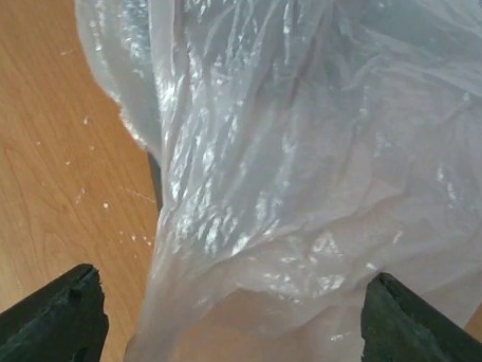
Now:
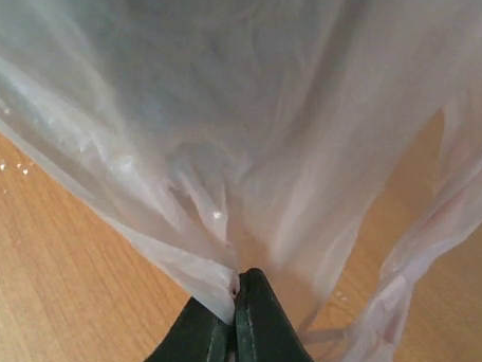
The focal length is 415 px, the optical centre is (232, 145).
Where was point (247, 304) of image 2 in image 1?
on the gripper
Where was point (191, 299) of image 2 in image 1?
on the gripper
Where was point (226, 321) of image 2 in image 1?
on the gripper
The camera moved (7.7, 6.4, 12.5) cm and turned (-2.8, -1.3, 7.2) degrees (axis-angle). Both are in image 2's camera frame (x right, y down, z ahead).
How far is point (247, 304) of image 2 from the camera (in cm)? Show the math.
Same point in image 1: it moves with the camera, so can't triangulate
Depth ≈ 7.4 cm
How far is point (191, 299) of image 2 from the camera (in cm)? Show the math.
Same point in image 1: it moves with the camera, so can't triangulate
Depth ≈ 7.5 cm
